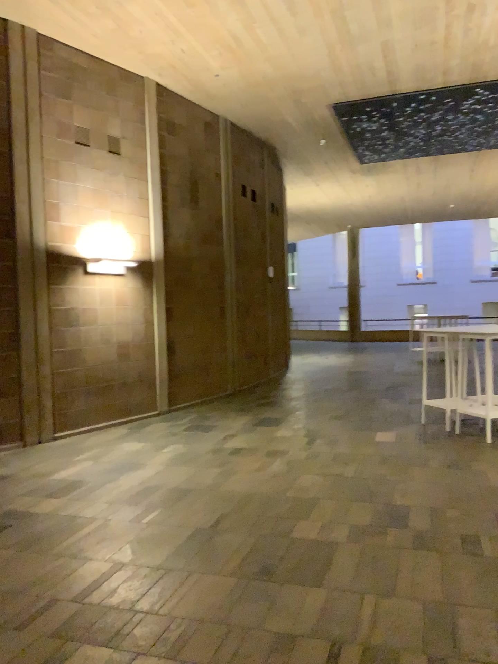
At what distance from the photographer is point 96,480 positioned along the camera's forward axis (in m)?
4.81

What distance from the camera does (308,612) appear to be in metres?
2.65

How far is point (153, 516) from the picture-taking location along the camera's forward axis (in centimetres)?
393

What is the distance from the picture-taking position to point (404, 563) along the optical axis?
3107 millimetres

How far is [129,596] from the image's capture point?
9.34 feet

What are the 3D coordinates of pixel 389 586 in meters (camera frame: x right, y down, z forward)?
(0.73, 1.35, 2.86)

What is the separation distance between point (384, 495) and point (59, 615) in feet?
8.05

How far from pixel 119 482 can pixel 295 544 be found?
1.91m

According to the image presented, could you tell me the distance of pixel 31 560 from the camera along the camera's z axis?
10.9 feet

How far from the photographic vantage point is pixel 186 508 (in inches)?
160

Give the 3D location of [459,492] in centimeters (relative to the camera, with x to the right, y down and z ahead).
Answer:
(160, 127, 419)

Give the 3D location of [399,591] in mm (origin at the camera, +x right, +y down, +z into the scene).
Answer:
(768, 1352, 2807)

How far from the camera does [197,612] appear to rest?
268 cm

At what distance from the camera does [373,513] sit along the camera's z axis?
12.6ft
